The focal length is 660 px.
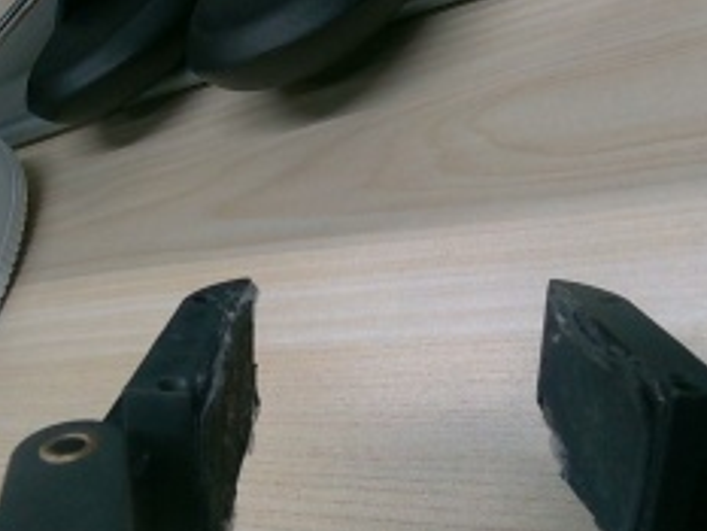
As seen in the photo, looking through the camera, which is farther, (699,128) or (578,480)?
(699,128)

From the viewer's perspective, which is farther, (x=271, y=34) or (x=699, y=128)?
(x=271, y=34)

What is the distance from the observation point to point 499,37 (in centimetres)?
20.4

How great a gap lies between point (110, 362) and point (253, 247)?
5.5 cm

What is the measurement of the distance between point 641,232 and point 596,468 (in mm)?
71

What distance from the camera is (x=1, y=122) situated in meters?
0.358

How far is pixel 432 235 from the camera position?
0.166m

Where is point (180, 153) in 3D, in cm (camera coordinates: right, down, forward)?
(-6.7, -4.3, 25.5)

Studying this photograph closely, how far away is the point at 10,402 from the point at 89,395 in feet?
0.123

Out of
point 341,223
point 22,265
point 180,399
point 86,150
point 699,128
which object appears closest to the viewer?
point 180,399

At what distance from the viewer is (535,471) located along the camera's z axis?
118 mm

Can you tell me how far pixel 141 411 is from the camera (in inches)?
2.72

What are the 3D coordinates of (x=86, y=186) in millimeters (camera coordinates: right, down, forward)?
(-113, -33, 277)

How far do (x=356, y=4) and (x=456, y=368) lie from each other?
0.110 meters

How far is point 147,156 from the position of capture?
268 millimetres

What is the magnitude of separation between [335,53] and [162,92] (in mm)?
115

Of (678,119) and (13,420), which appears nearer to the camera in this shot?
(678,119)

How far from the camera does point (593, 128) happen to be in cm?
16.3

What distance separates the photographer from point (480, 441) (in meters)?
0.126

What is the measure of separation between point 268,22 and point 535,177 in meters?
0.091

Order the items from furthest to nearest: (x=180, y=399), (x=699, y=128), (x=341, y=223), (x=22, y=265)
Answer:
1. (x=22, y=265)
2. (x=341, y=223)
3. (x=699, y=128)
4. (x=180, y=399)

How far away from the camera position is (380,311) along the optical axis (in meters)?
0.159

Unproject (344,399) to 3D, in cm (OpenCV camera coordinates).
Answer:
(-0.2, 3.0, 14.8)
